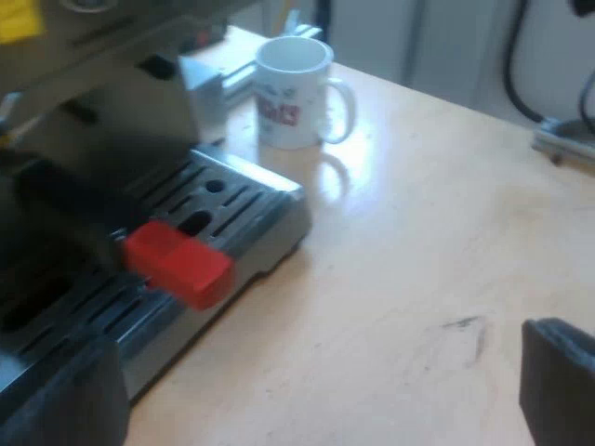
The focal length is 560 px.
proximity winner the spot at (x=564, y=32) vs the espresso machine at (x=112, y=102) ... The espresso machine at (x=112, y=102)
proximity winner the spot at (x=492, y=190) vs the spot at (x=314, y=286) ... The spot at (x=314, y=286)
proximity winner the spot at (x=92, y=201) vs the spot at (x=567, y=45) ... The spot at (x=92, y=201)
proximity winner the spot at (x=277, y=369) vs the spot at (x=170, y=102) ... The spot at (x=277, y=369)
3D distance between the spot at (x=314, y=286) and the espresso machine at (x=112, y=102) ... 8.5 in
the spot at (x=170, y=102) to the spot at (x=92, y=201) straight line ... 9.8 in
